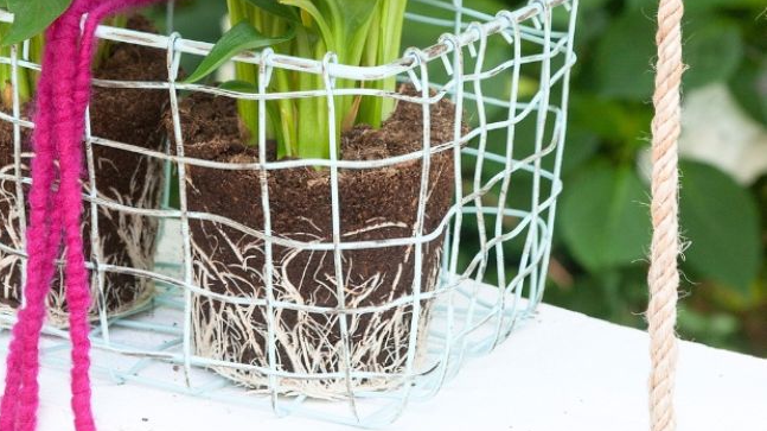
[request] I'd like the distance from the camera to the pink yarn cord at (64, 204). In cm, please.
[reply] 96.7
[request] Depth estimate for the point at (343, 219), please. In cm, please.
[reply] 96.0
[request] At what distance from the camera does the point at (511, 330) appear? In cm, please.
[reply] 108.4
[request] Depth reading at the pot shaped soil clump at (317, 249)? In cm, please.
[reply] 96.1
